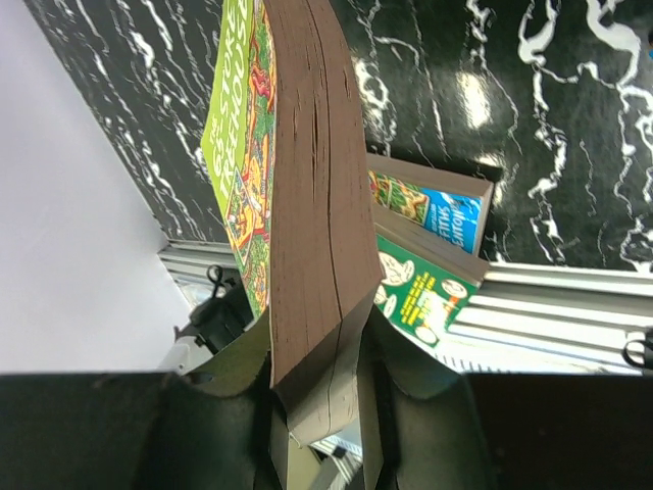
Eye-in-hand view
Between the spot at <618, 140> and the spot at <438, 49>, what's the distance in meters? 0.139 metres or so.
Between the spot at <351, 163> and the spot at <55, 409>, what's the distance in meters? 0.082 metres or so.
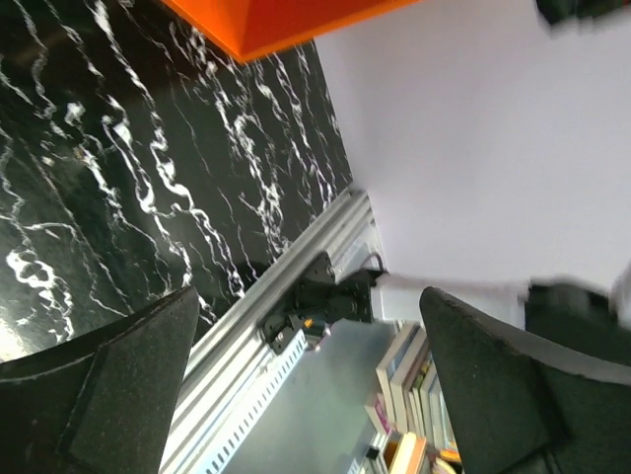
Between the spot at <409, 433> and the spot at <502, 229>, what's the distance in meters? 0.491 metres or so.
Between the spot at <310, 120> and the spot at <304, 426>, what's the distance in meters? 0.530 metres or so.
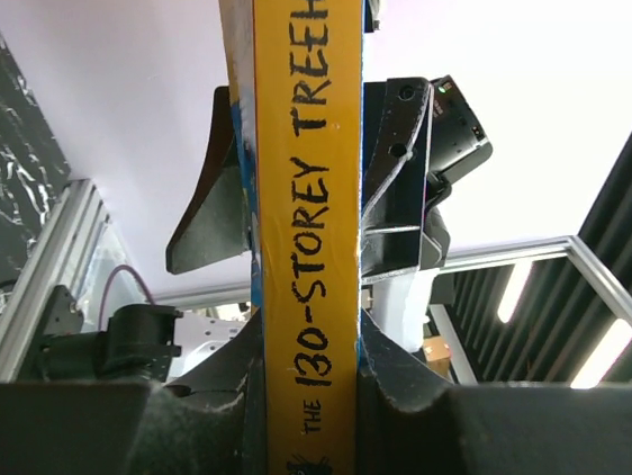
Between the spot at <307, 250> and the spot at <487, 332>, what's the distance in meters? 3.848 metres or so.
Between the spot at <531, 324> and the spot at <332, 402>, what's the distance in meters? 3.437 metres or so.
